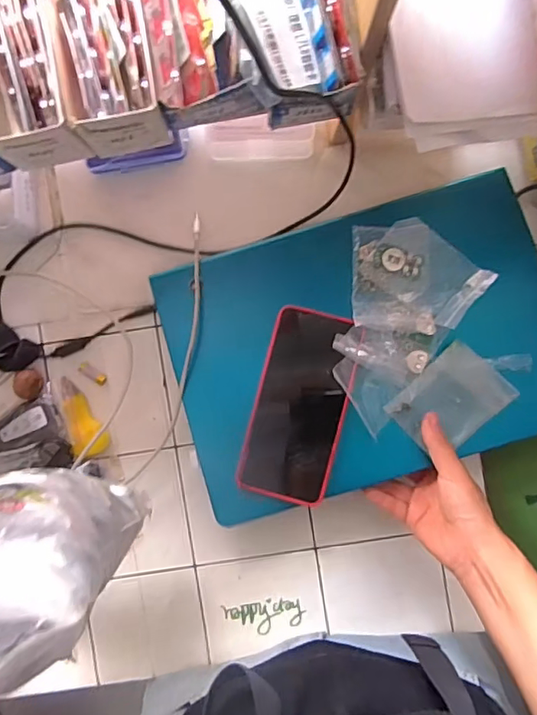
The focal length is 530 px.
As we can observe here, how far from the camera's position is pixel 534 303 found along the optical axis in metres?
0.471

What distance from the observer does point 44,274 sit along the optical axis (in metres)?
0.508

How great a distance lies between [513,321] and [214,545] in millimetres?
356

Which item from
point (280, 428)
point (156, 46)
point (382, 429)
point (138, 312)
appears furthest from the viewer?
point (280, 428)

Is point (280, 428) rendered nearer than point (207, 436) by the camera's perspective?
No

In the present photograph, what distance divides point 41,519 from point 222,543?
299 millimetres

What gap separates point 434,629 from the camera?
0.511 metres

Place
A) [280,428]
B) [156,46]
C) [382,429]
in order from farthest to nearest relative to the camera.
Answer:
1. [280,428]
2. [382,429]
3. [156,46]

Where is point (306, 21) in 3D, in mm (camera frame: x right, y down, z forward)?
(25, -222, 346)

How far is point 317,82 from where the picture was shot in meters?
0.354

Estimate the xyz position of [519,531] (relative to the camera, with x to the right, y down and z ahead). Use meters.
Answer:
(0.240, 0.167, 0.506)

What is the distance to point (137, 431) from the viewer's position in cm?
51.8

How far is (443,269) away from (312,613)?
35.3cm

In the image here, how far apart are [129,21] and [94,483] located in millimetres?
306

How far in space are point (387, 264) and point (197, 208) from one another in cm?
18.7

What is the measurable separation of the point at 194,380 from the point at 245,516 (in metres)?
0.131

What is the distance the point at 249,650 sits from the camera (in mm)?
520

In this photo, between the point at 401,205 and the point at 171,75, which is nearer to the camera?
the point at 171,75

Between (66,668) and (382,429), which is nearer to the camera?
(382,429)

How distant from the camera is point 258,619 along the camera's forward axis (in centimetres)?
52.1

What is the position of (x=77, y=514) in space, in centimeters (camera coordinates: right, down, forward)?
(-10.1, 8.3, 28.0)

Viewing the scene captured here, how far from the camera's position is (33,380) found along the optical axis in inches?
19.42

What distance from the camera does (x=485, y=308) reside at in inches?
19.49
